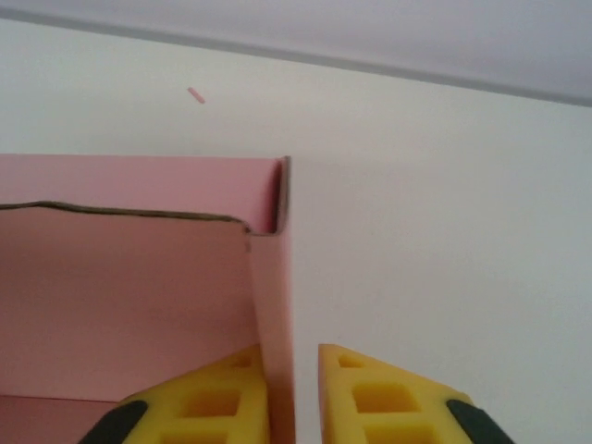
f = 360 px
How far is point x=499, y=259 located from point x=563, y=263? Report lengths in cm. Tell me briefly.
Straight line: 6.3 cm.

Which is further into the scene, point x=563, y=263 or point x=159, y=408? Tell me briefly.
The farther one is point x=563, y=263.

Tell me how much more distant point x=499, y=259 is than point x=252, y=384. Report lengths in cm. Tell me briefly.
Roughly 26.1 cm farther from the camera.

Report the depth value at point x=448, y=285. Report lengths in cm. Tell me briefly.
That's 31.4 cm.

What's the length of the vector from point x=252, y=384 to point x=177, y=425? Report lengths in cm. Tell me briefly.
Straight line: 1.6 cm.

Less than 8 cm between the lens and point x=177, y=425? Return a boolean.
True

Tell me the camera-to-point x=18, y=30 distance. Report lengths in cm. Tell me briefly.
Point x=18, y=30 sits about 44.0 cm away.

